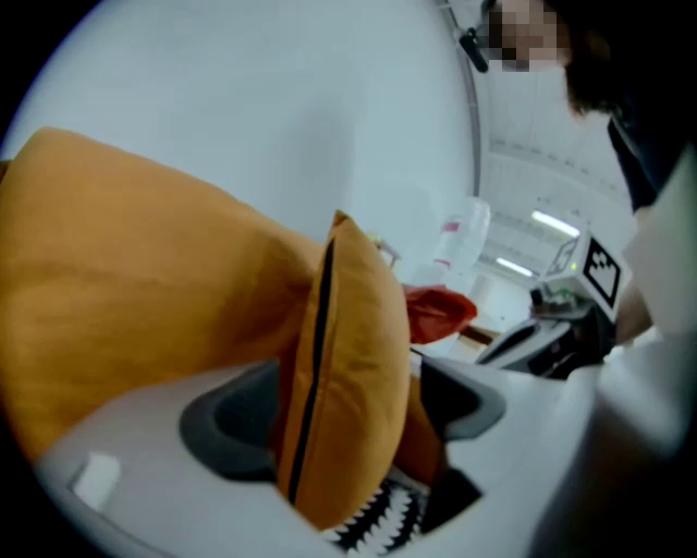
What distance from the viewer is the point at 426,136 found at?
0.591 m

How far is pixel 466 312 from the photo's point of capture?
29.3 centimetres

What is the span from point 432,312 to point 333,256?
261mm

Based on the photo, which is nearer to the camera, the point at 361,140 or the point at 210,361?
the point at 210,361

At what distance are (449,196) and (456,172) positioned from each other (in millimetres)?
248

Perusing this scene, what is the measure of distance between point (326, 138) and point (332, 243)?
1.025ft

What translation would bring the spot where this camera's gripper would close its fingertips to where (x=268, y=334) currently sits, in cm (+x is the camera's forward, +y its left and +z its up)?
(5.5, 9.7, -0.7)

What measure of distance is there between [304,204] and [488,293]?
564 mm

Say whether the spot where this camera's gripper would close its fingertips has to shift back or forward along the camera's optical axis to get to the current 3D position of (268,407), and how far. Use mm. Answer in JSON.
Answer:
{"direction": "back", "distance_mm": 28}

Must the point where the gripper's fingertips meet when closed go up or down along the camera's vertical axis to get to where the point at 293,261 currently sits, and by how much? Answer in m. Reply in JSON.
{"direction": "up", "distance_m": 0.077}

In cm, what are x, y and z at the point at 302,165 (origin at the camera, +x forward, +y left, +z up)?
(30.1, 10.0, 24.2)

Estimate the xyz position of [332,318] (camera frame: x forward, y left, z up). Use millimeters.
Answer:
(153, 16, -38)

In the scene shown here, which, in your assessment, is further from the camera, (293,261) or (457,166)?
(457,166)

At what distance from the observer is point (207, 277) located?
0.116m

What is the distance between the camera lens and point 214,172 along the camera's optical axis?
0.198 metres

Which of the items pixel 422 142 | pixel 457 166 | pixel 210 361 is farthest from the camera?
pixel 457 166

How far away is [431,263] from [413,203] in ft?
1.154

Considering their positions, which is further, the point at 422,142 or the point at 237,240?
the point at 422,142

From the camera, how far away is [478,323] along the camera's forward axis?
0.295 meters

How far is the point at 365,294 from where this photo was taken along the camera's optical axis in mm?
162

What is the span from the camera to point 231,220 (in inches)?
5.53

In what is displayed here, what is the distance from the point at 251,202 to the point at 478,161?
248.4 centimetres

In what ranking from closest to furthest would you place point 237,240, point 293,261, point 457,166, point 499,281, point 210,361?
point 210,361
point 237,240
point 293,261
point 457,166
point 499,281

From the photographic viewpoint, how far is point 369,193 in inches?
19.13

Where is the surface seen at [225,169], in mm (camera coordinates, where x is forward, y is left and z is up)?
(210, 210, 187)

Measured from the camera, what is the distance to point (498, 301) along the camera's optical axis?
12.785ft

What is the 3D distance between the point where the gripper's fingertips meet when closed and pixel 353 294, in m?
0.063
